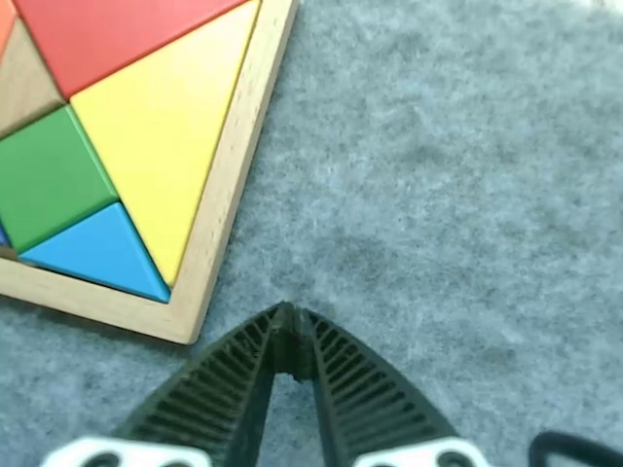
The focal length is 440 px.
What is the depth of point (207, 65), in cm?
13.4
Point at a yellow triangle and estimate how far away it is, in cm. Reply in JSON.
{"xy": [161, 141], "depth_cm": 13.1}
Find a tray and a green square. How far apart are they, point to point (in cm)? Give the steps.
Tray: pixel (237, 199), depth ≈ 13.3 cm
Green square: pixel (49, 175), depth ≈ 12.9 cm
Offset across the image ≈ 5.4 cm
Depth offset = 13.3 - 12.9 = 0.4 cm
Straight-line distance = √(offset across the image² + depth offset²) = √(5.4² + 0.4²) = 5.4 cm
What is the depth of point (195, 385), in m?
0.091
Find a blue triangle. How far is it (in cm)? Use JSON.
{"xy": [92, 251], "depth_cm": 12.6}
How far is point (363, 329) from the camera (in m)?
0.131
